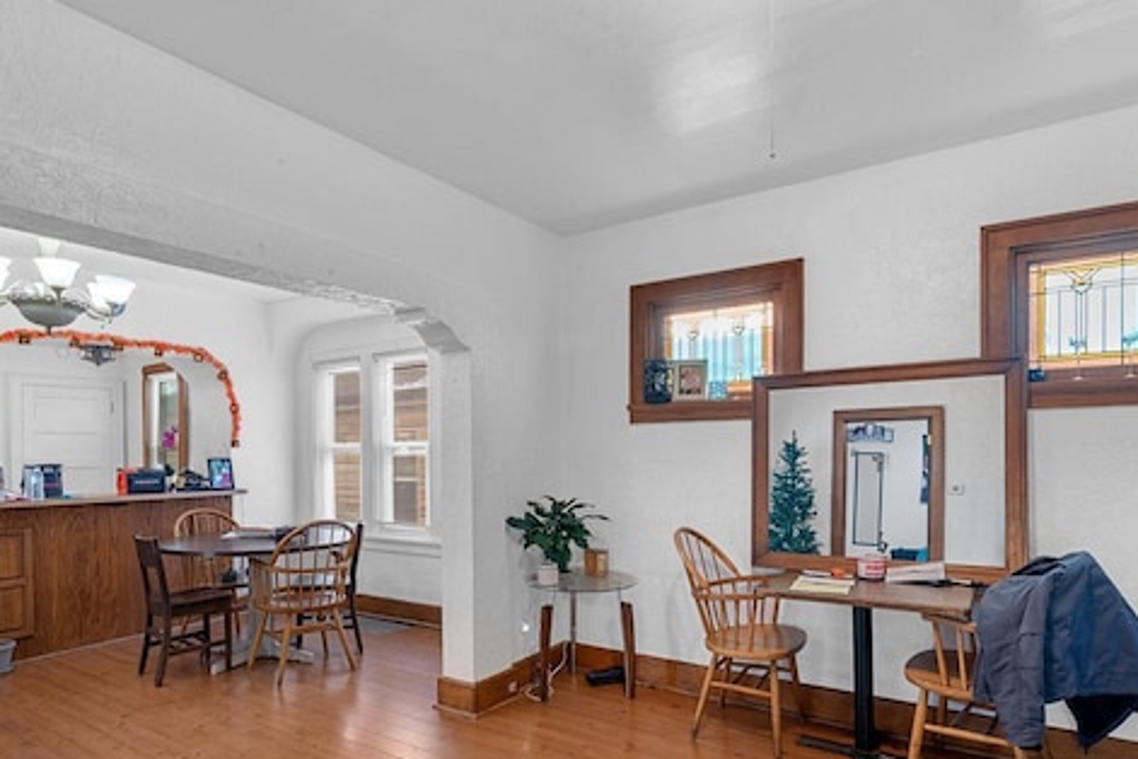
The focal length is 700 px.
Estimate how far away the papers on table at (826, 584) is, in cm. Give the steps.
Opposite edges: (791, 582), (853, 587)
True span: about 27.2 cm
Apparent span = sqrt((853 - 791)^2 + (587 - 582)^2) = 62 px
Distance = focal length * true span / apparent span = 700 * 27.2 / 62 = 307.1 cm
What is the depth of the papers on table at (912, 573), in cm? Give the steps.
Opposite edges: (886, 575), (945, 571)
True span: about 26.2 cm
Apparent span = sqrt((945 - 886)^2 + (575 - 571)^2) = 59 px
Distance = focal length * true span / apparent span = 700 * 26.2 / 59 = 310.8 cm
